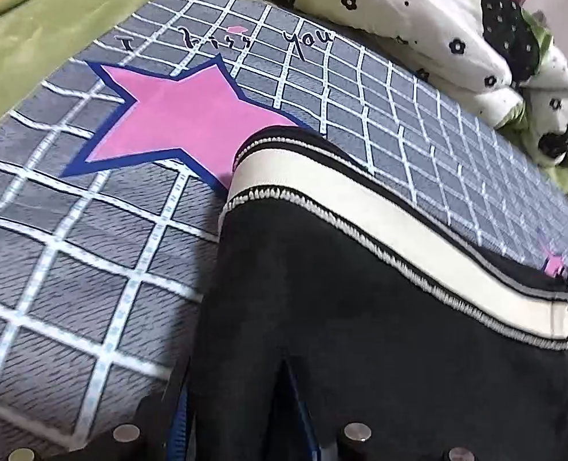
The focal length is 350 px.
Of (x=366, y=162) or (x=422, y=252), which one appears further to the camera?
(x=366, y=162)

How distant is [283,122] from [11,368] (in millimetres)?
234

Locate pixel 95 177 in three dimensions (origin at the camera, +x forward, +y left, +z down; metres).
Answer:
(0.165, 0.097, -0.031)

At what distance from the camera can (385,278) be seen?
161 millimetres

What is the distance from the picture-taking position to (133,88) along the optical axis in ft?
0.715

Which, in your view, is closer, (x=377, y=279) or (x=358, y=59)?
(x=377, y=279)

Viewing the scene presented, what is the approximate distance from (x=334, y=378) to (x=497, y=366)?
120 mm

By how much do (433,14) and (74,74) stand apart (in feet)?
1.498

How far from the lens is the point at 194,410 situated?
90mm

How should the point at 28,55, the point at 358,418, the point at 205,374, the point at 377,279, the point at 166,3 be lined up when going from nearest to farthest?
the point at 205,374 → the point at 358,418 → the point at 377,279 → the point at 28,55 → the point at 166,3

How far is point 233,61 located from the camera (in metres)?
0.295

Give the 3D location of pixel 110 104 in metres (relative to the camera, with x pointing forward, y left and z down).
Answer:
(0.200, 0.109, -0.086)

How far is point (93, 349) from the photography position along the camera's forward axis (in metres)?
0.116

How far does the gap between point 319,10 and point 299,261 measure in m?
0.494

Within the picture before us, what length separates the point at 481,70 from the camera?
17.59 inches

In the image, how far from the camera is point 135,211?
164mm

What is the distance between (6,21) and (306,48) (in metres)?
0.324

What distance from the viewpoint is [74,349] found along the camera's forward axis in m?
0.112

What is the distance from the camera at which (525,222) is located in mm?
384

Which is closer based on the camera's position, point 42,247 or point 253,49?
point 42,247

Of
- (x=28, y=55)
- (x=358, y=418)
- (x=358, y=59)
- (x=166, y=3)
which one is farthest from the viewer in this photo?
(x=358, y=59)

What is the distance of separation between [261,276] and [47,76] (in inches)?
8.60

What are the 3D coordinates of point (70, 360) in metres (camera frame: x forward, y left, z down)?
(0.109, 0.080, 0.048)
